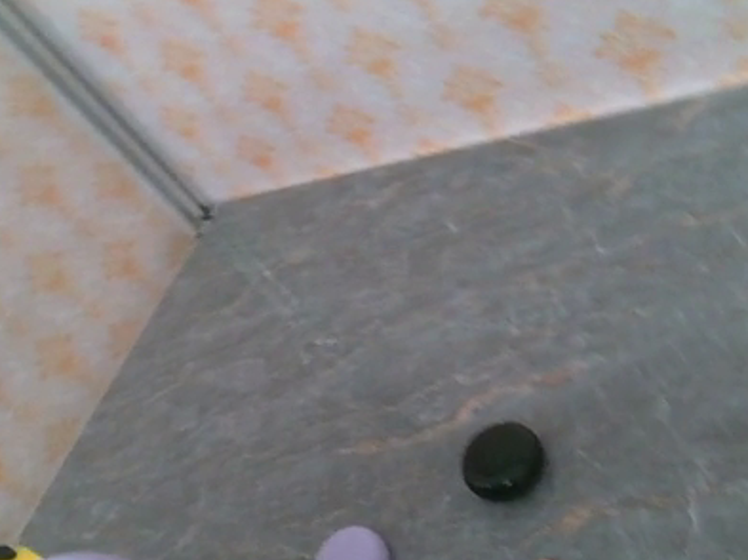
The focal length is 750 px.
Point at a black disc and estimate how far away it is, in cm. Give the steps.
Pixel: (501, 461)
Endpoints: (463, 461), (545, 461)
Size in the image = 545 - 463 = 82 px
True size ~ 4.8 cm
Depth = focal length * true size / size in the image = 750 * 4.8 / 82 = 43.9 cm
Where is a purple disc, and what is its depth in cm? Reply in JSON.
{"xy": [354, 559], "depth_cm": 44.4}
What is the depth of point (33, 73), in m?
0.811
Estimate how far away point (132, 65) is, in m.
0.799
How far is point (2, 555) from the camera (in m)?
0.220
